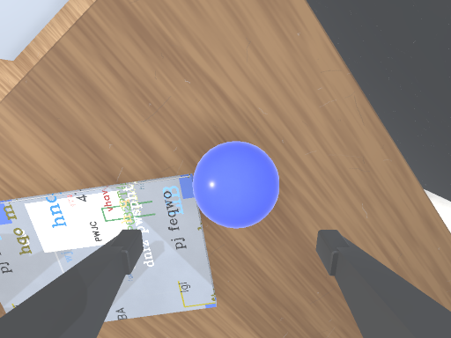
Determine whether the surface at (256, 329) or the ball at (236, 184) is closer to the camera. ball at (236, 184)
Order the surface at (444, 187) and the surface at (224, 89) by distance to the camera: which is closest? surface at (224, 89)
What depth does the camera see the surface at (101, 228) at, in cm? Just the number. 22.8
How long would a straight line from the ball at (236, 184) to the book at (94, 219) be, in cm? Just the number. 14.6
